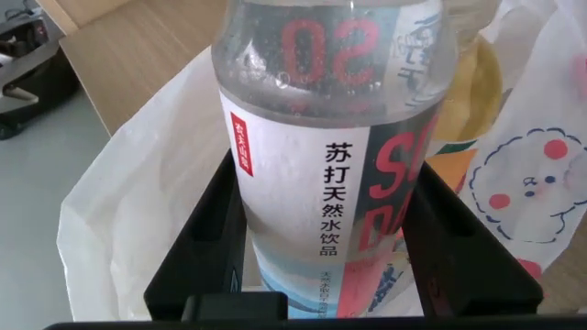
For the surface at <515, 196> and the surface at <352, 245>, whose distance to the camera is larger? The surface at <515, 196>.
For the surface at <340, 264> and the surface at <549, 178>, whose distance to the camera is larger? The surface at <549, 178>.
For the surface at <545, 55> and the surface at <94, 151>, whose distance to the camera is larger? The surface at <94, 151>.
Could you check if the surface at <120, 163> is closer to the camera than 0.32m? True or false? True.
